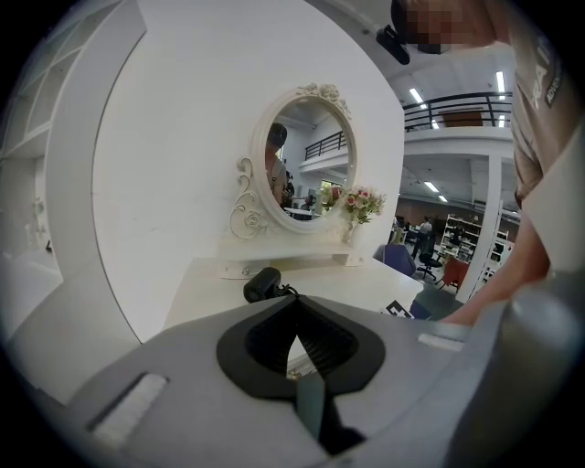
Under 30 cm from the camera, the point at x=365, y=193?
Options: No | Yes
No
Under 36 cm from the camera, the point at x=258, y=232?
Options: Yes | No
No
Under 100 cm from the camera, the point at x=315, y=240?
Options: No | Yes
Yes
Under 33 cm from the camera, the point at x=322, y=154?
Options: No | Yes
No
